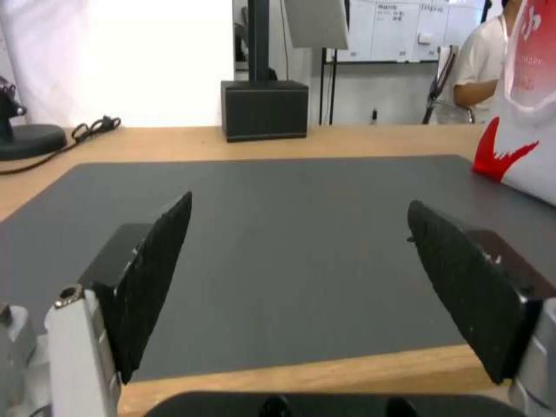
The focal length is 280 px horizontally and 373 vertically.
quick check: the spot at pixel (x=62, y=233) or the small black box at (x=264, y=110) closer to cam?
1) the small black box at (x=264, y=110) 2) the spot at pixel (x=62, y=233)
2) the spot at pixel (x=62, y=233)
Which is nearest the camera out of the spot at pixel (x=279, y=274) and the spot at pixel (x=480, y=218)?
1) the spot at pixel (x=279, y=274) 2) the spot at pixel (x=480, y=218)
1) the spot at pixel (x=279, y=274)
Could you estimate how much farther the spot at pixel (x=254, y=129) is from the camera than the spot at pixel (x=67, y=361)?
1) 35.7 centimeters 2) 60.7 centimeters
2) 60.7 centimeters
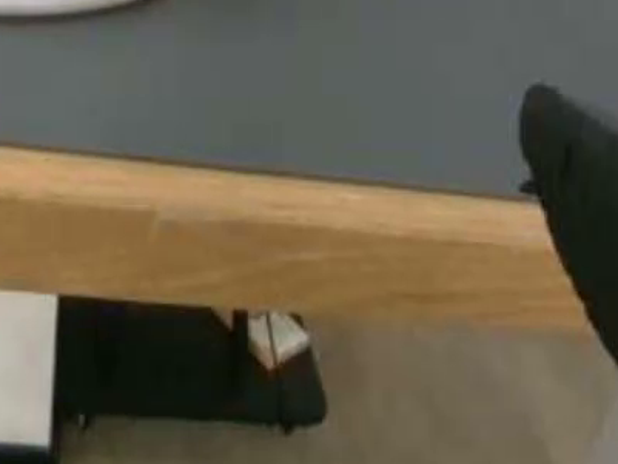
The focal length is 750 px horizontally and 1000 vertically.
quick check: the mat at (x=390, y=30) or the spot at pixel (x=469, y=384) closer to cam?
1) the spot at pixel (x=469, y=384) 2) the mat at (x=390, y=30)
2) the mat at (x=390, y=30)
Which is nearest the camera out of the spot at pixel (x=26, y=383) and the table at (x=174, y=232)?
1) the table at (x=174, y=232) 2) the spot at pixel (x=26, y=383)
1) the table at (x=174, y=232)
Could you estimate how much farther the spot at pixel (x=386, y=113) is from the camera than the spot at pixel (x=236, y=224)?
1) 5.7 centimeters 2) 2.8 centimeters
1) 5.7 centimeters
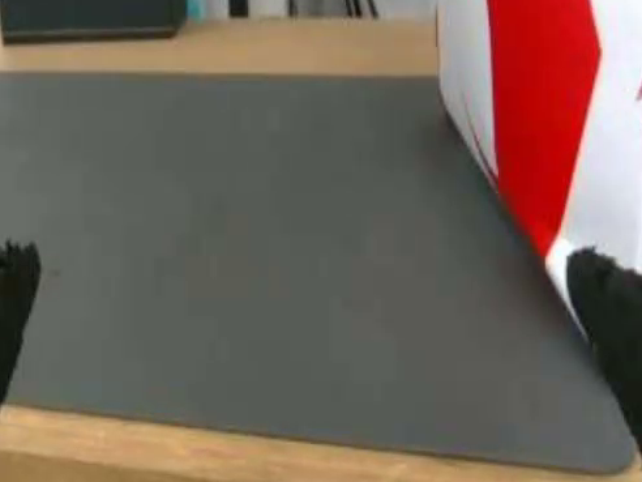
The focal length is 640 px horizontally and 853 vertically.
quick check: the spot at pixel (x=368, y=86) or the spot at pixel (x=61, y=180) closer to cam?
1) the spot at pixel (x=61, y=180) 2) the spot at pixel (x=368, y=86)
1) the spot at pixel (x=61, y=180)
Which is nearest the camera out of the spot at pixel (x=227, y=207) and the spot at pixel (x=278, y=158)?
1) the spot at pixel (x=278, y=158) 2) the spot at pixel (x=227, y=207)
2) the spot at pixel (x=227, y=207)
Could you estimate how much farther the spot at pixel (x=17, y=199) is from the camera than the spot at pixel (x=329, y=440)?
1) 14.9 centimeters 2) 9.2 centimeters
1) 14.9 centimeters
